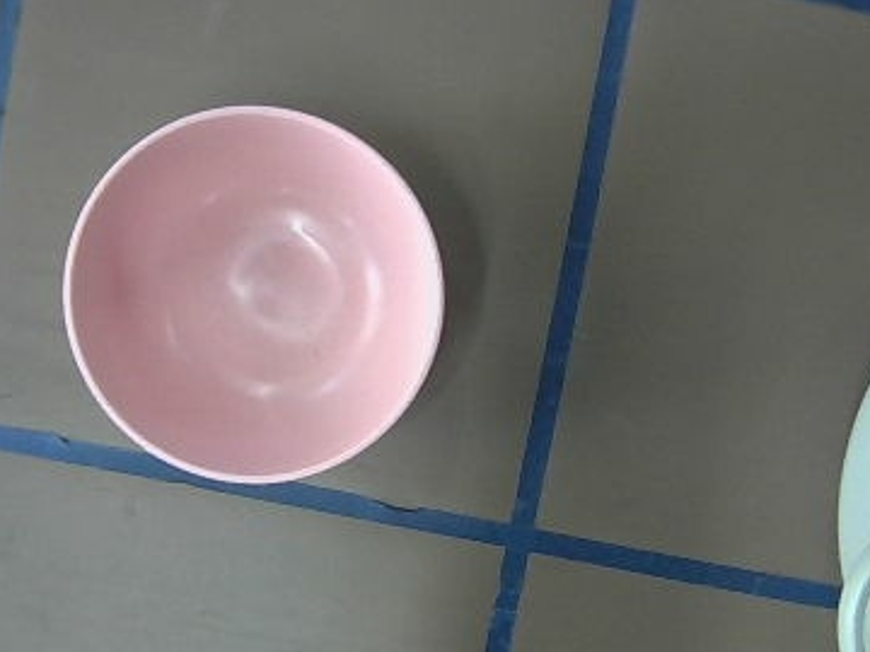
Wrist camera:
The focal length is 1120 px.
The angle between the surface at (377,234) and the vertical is 36°.
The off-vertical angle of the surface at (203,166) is 33°.
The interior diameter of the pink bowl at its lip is 12.6 cm.
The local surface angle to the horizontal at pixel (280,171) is 55°.
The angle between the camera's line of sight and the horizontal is 88°.
